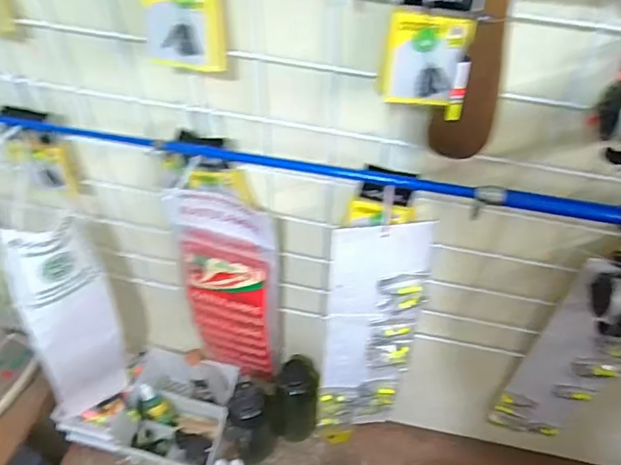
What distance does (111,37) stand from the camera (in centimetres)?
43.6

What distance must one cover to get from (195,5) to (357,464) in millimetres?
714

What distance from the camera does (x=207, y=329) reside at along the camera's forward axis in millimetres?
689

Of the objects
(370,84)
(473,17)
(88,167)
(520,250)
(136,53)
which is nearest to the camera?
(473,17)

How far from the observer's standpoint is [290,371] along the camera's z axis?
2.453 ft

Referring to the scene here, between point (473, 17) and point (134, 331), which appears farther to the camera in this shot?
point (134, 331)

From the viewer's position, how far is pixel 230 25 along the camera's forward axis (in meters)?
0.402

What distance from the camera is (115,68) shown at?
0.462 metres

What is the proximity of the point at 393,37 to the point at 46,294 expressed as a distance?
1.408 ft

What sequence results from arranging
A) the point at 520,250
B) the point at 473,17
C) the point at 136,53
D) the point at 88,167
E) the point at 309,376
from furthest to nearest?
the point at 309,376
the point at 88,167
the point at 520,250
the point at 136,53
the point at 473,17

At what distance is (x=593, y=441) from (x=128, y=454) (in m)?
0.712

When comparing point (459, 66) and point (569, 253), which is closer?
point (459, 66)

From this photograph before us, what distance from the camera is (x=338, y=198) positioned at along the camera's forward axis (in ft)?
1.690

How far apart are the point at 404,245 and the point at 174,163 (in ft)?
0.745

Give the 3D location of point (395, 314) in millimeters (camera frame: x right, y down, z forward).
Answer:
(94, 89, 567)

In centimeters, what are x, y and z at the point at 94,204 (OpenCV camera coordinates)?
(-24.1, -3.1, 60.3)

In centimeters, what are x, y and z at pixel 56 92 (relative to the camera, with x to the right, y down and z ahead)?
(-23.4, -12.9, 50.0)

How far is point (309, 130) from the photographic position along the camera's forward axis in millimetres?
462

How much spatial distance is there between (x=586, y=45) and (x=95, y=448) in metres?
0.816

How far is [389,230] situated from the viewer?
0.480m

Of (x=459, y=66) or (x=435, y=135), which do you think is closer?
(x=459, y=66)

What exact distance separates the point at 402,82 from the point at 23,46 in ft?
1.075

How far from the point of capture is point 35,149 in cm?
50.0
